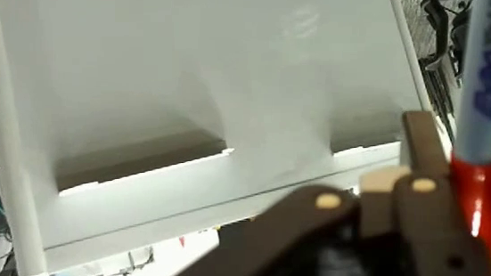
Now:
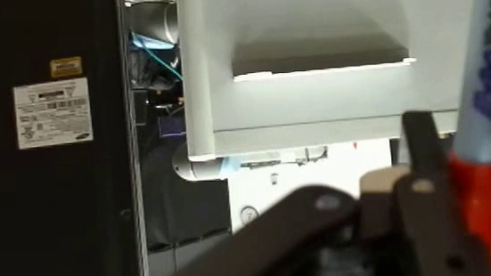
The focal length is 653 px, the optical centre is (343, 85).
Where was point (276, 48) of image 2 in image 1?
[98, 158]
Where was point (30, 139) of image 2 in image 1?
out of view
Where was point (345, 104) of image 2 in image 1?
[172, 200]
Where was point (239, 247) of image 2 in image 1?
on the gripper
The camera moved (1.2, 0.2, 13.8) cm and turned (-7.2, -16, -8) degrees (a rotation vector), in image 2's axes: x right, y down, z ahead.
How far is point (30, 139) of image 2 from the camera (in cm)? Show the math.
Match in image 1: out of view, so can't triangulate
Depth by eye ≈ 71.0 cm
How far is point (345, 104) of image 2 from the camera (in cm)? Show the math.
Match in image 1: (172, 200)
Lens distortion: small
With the camera's turn undone = (172, 200) rotated by (7.2, 16, 8) degrees = (351, 103)
Parallax in x = 351 − 345 = 6 px, too small to triangulate
Depth by eye ≈ 109.5 cm
